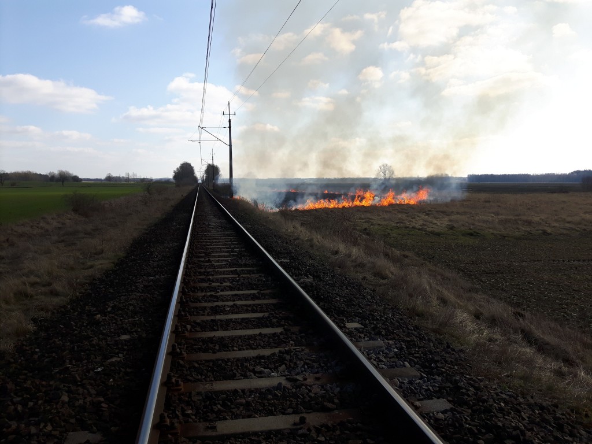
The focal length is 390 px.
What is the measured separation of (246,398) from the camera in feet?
11.1

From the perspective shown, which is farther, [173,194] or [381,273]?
[173,194]

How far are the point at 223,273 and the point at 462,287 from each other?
6895 mm

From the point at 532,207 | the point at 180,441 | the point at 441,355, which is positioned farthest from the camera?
the point at 532,207

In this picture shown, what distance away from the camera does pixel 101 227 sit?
781 inches

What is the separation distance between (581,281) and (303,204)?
2746cm

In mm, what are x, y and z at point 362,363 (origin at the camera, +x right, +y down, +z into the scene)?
(610, 1309, 3623)

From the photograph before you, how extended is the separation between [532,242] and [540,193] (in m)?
60.3

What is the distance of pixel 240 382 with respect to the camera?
12.0ft

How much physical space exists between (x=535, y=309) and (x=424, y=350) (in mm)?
6667

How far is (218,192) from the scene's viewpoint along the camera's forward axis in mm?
62000

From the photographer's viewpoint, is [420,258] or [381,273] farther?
[420,258]

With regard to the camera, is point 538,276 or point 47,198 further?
point 47,198

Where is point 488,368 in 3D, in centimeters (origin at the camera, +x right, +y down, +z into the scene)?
(202, 154, 413)

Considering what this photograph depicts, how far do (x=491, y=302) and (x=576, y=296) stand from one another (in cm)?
344

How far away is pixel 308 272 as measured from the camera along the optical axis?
8297 mm

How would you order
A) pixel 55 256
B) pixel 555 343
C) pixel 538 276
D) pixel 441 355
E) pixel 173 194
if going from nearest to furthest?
pixel 441 355, pixel 555 343, pixel 55 256, pixel 538 276, pixel 173 194

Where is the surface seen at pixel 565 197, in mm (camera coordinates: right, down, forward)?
(39963, -3649, 58344)

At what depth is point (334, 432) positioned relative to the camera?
2912 mm

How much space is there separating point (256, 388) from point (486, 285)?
10.2 meters

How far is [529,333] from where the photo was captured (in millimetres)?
6984

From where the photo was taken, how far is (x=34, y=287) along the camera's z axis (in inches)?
309

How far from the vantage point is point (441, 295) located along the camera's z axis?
8.00 m
